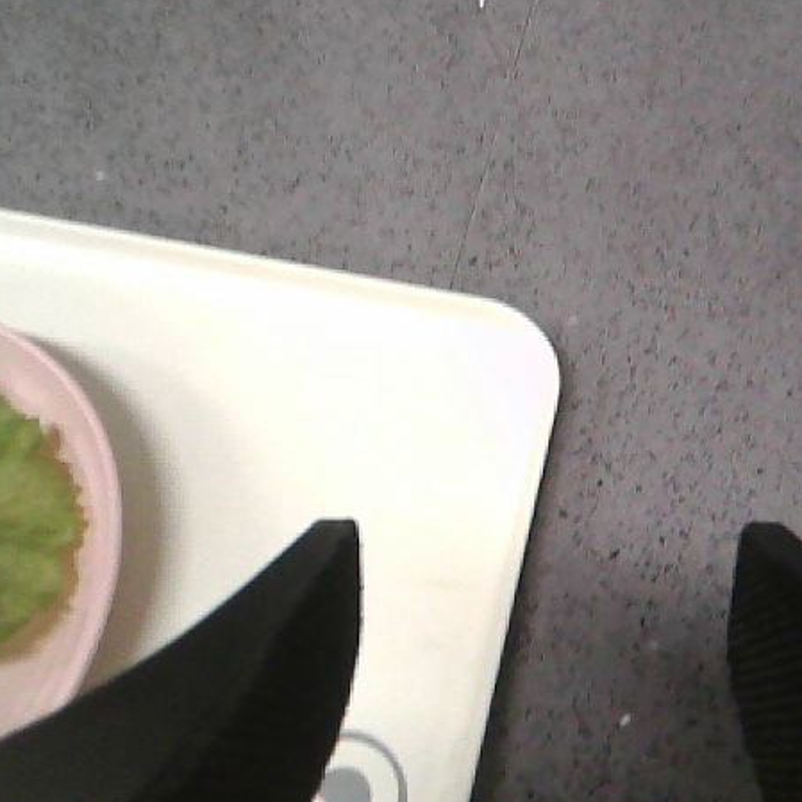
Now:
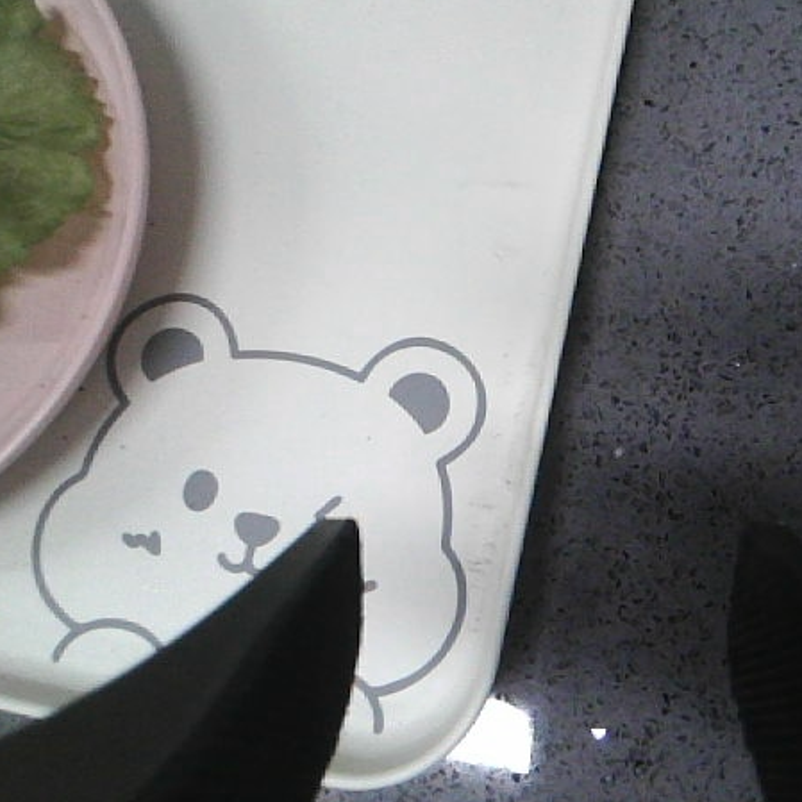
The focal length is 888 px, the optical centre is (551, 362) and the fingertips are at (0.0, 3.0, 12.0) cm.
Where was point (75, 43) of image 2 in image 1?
[67, 454]
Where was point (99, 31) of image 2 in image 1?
[89, 442]
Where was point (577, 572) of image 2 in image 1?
out of view
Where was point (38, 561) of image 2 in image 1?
out of view
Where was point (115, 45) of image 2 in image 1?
[102, 453]
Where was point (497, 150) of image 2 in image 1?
[430, 554]
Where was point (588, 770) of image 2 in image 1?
out of view
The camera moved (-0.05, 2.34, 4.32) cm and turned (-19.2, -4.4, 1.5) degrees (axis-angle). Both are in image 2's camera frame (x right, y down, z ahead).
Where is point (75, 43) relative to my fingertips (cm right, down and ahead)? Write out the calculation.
Match in image 1: (67, 454)
Lens distortion: small
With the camera's turn undone = (67, 454) rotated by (19.2, 4.4, -1.5) degrees = (143, 166)
Disparity in y = 166 − 43 = 123 px
Pixels from centre = 166 − 362 = -196 px
Depth = (focal length × move down − pixels from centre × move ahead) ÷ disparity = (888 × 2.34 − (-196) × 4.32) ÷ 123 = (2077.92 − (-846.72)) ÷ 123 = 2924.64 ÷ 123 = 23.8 cm
Right of the camera ≈ -12.6 cm
Down from the camera ≈ -8.4 cm
From the fingertips = (right, down, depth) − fingertips = (-12.6, -8.4, 23.8) − (0.0, 3.0, 12.0) = (-12.6, -11.4, 11.8) cm
Is that point where the fingertips would close? no
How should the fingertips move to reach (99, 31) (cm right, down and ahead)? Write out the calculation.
Match in image 1: (89, 442)
Lens distortion: small
With the camera's turn undone = (89, 442) rotated by (19.2, 4.4, -1.5) degrees = (161, 153)
Disparity in y = 153 − 31 = 122 px
Pixels from centre = 153 − 362 = -209 px
Depth = (focal length × move down − pixels from centre × move ahead) ÷ disparity = (888 × 2.34 − (-209) × 4.32) ÷ 122 = (2077.92 − (-902.88)) ÷ 122 = 2980.8 ÷ 122 = 24.4 cm
Right of the camera ≈ -12.2 cm
Down from the camera ≈ -9.0 cm
From the fingertips = (right, down, depth) − fingertips = (-12.2, -9.0, 24.4) − (0.0, 3.0, 12.0) = (-12.2, -12.0, 12.4) cm
Is that point where the fingertips would close? no
